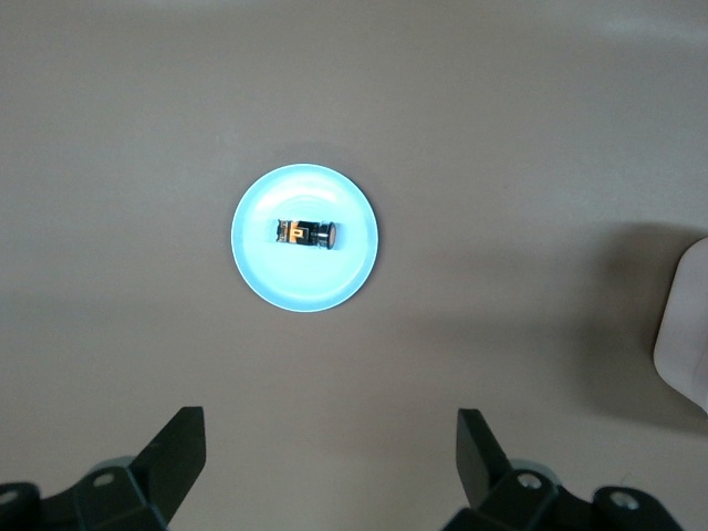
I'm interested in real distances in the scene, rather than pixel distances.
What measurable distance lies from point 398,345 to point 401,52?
0.37 meters

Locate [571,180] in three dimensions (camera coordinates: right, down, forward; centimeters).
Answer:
(26.4, -11.0, 52.5)

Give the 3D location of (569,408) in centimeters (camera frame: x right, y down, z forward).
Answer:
(27.7, 18.1, 55.8)

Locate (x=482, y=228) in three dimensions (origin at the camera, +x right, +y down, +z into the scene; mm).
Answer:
(158, -53, 539)

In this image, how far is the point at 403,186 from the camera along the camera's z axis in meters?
0.54

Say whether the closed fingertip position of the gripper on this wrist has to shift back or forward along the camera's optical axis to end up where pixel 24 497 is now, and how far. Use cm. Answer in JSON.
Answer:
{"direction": "back", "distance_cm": 6.7}

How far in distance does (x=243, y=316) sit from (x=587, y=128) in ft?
1.62

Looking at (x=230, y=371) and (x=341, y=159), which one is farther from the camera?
(x=230, y=371)

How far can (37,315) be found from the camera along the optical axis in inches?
23.25

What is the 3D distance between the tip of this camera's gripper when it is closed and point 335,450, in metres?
0.46

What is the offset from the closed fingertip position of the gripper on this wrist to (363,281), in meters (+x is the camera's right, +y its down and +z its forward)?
(0.018, -0.048, 0.378)

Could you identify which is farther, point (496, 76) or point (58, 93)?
point (58, 93)

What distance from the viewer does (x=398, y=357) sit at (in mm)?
565

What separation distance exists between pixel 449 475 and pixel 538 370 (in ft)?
0.61

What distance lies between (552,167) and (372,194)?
0.22 metres

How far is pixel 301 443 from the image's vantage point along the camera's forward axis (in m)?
0.59

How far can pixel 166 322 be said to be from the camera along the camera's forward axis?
58.0 centimetres

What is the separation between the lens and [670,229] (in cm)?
52.4

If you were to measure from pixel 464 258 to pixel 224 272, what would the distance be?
0.31 metres

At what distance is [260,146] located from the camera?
0.55 metres

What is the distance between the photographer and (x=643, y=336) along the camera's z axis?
541 millimetres

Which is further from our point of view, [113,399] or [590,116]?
[113,399]

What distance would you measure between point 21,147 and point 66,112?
8.0 cm

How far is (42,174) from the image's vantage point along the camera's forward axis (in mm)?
567

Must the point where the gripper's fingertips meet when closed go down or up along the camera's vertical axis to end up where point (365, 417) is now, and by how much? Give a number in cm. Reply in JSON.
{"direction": "down", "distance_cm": 13.6}
